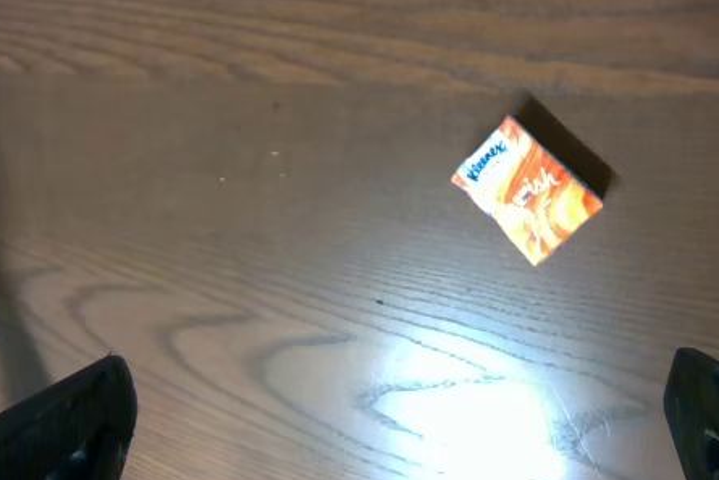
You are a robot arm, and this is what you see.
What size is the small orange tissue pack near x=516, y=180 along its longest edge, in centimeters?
About 6.8 cm.
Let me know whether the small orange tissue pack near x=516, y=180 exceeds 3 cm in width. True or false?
True.
